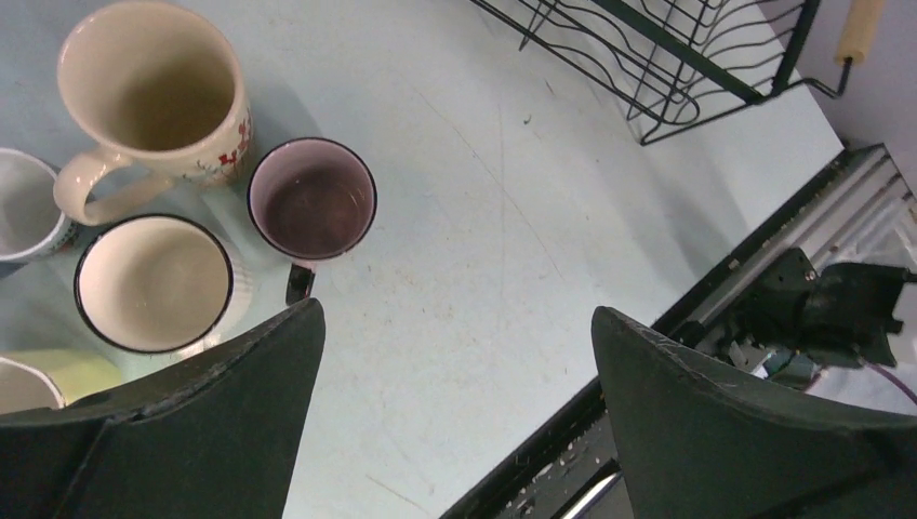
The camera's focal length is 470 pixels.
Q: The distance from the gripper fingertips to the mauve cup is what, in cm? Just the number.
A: 29.5
